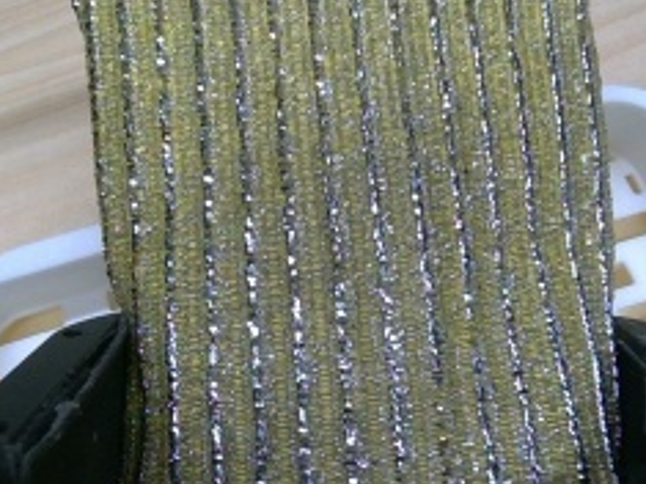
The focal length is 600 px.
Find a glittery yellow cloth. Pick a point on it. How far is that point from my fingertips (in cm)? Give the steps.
Where the fingertips would meet: pixel (364, 358), depth ≈ 11.4 cm
Glittery yellow cloth: pixel (355, 191), depth ≈ 8.3 cm
Ahead = object depth - fingertip depth = 8.3 - 11.4 = -3.1 cm
Right of the fingertips ≈ -0.4 cm
Down from the fingertips ≈ -2.5 cm
Total distance = √(ahead² + right² + down²) = √((-3.1)² + (-0.4)² + (-2.5)²) = 4.0 cm
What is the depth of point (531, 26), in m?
0.087
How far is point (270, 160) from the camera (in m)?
0.084
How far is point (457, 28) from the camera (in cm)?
8.6
